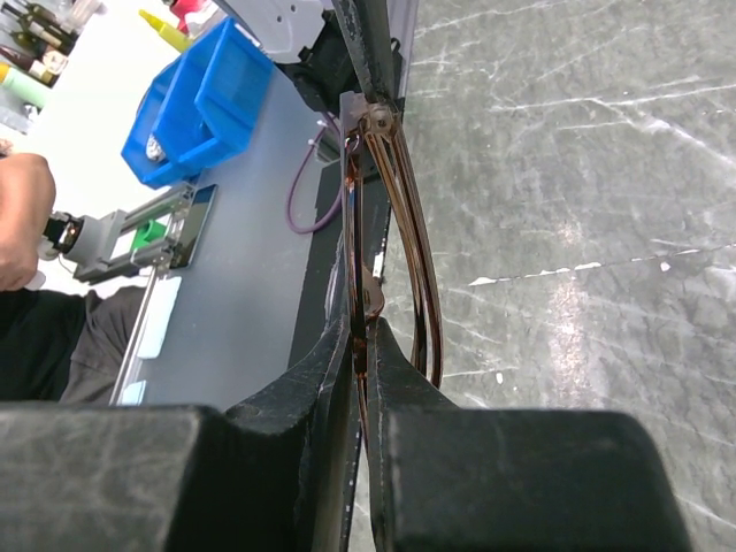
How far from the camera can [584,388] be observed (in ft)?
1.04

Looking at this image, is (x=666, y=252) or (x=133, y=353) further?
(x=133, y=353)

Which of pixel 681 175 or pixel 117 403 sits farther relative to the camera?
pixel 117 403

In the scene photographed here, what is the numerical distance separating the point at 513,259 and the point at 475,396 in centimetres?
12.0

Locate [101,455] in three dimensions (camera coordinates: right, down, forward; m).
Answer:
(-0.020, 0.013, 0.032)

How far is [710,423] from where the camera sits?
10.46 inches

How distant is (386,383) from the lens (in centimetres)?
9.1

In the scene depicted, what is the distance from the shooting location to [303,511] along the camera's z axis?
0.06 metres

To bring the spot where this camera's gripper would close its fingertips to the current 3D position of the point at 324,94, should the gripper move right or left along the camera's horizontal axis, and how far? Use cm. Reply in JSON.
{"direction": "left", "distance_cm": 5.3}

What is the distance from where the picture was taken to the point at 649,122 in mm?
360

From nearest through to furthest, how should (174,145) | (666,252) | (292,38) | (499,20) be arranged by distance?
1. (666,252)
2. (292,38)
3. (499,20)
4. (174,145)

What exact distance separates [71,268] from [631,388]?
120.3 centimetres

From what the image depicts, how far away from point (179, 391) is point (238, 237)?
0.24 m

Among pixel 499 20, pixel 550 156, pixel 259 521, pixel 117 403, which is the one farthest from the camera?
pixel 117 403

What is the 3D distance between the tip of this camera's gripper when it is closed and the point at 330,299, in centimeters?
36.0

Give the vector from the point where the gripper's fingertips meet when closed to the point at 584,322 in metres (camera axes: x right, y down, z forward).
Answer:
(0.159, 0.018, 0.183)

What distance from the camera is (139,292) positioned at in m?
0.91

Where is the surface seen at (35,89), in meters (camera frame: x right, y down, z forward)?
(-1.484, -0.801, 1.947)

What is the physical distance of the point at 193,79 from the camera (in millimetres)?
875

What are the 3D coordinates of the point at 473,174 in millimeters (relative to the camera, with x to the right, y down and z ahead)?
(97, -100, 456)

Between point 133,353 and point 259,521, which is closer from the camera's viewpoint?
point 259,521

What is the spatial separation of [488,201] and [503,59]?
0.18 m

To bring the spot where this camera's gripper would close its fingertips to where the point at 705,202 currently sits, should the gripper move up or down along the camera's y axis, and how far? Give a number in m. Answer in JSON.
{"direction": "up", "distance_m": 0.068}

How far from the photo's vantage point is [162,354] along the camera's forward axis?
712mm

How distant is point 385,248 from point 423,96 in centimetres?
20.6

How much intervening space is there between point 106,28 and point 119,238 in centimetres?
136.0

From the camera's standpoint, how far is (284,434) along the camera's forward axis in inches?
1.64
